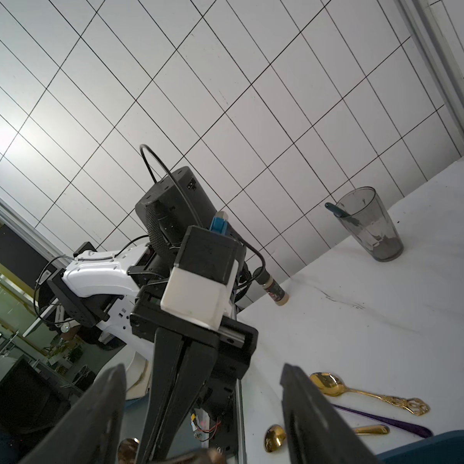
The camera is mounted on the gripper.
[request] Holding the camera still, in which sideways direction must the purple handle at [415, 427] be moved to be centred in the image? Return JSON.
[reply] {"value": "left"}
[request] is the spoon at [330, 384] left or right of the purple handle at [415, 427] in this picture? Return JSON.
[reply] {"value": "left"}
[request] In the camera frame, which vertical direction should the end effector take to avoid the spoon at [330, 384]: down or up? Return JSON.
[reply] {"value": "up"}
